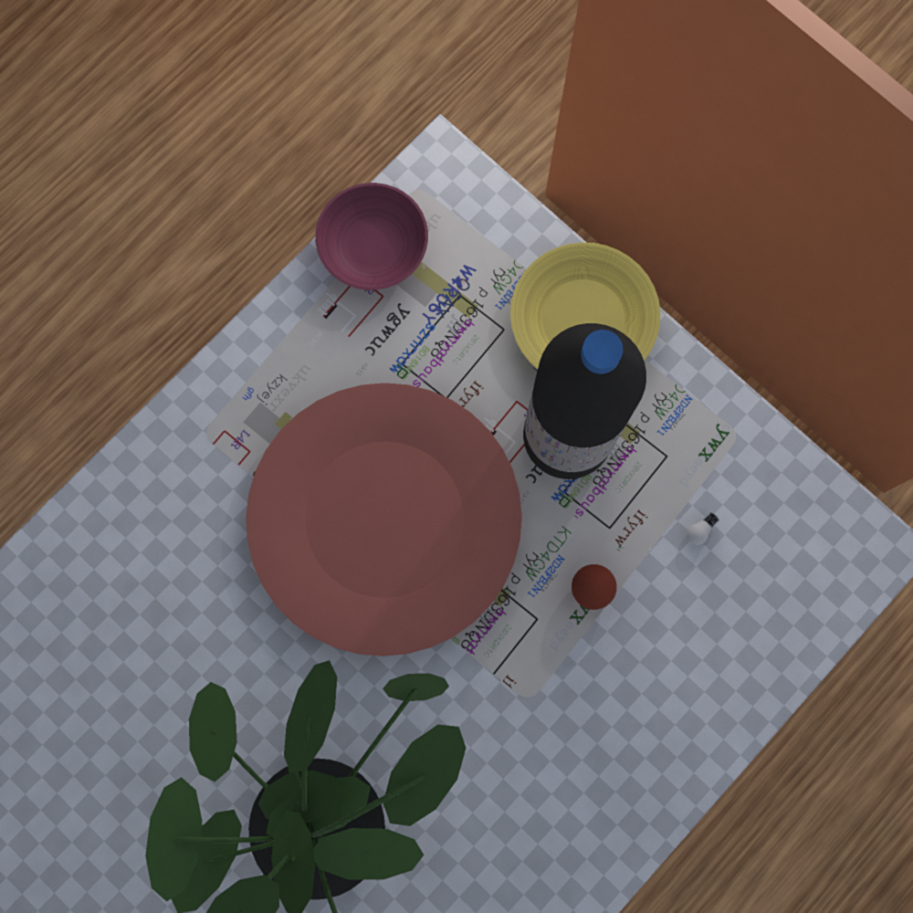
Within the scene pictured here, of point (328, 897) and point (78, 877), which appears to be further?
point (78, 877)

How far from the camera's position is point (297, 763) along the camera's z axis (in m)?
0.967

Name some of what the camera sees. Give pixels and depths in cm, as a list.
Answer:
- bowl [372,236]: 133.0 cm
- bulb [701,529]: 125.8 cm

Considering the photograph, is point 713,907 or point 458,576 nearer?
point 458,576

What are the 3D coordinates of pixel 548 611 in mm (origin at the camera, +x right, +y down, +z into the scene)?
(88, 148, 1263)

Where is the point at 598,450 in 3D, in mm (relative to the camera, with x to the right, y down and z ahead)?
(125, -5, 1161)

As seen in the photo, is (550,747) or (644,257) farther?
(644,257)

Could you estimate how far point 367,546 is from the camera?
1.270 meters

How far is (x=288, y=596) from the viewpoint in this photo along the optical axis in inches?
49.22

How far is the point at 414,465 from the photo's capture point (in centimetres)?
128.6

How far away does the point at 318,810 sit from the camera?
0.998 m

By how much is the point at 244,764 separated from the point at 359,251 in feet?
1.738

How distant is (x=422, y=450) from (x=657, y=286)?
81.2cm

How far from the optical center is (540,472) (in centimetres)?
128.8

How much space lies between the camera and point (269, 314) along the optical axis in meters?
1.319

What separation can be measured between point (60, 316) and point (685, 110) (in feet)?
3.323

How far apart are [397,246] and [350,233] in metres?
0.050

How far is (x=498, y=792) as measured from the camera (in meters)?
1.231
